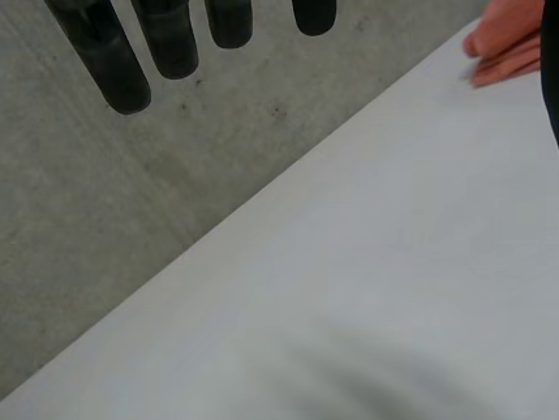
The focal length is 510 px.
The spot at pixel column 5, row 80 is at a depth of 59.7 centimetres.
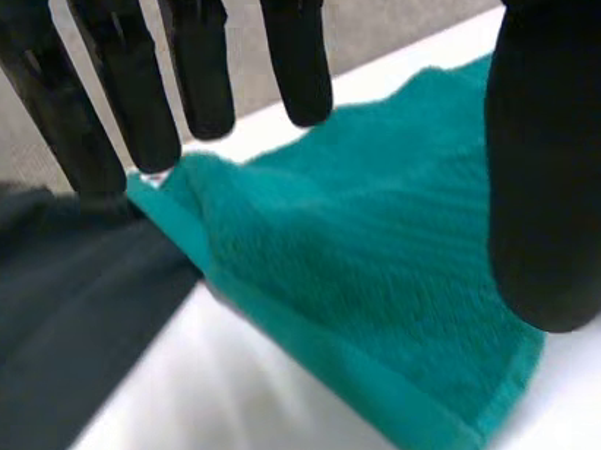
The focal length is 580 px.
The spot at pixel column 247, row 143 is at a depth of 59.1 centimetres.
